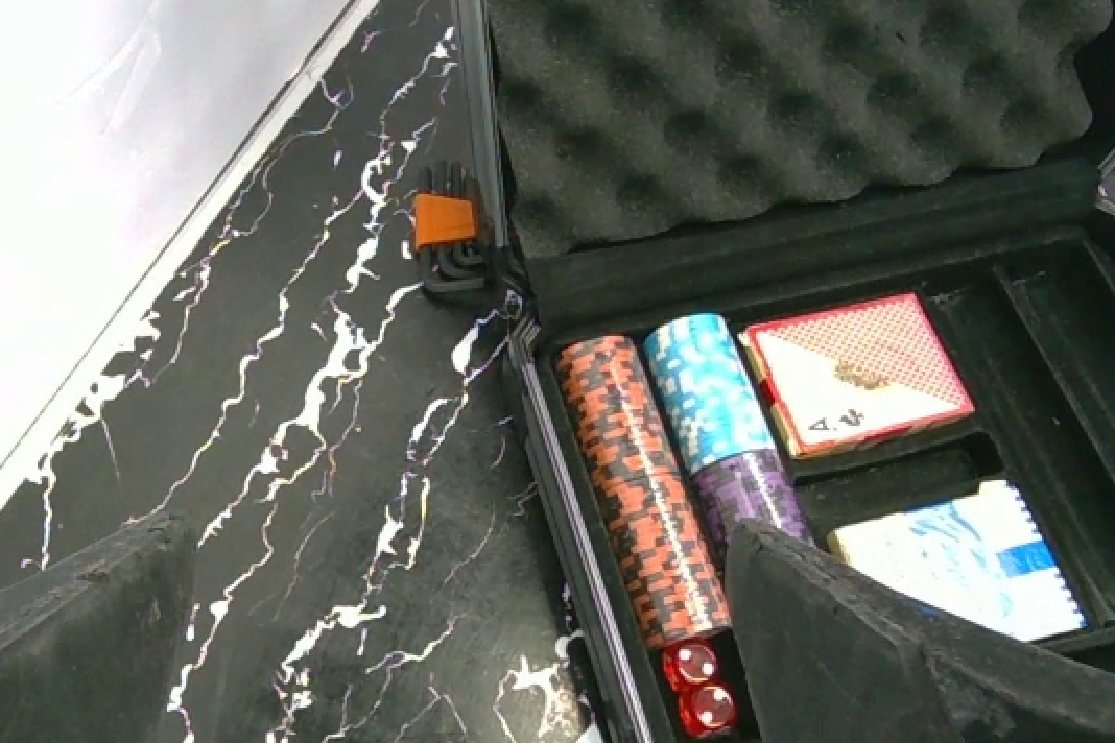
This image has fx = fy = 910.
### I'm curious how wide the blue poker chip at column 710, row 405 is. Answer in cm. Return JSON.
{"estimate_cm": 3.8}

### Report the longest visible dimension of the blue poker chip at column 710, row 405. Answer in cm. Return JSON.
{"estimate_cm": 6.6}

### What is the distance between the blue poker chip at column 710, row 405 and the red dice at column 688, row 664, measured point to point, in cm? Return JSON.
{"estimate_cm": 10.9}

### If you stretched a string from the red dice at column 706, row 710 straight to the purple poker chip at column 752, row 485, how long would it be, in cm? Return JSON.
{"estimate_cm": 9.3}

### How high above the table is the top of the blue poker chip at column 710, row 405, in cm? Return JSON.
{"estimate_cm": 4.8}

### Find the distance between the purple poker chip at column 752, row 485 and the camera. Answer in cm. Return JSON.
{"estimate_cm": 37.6}

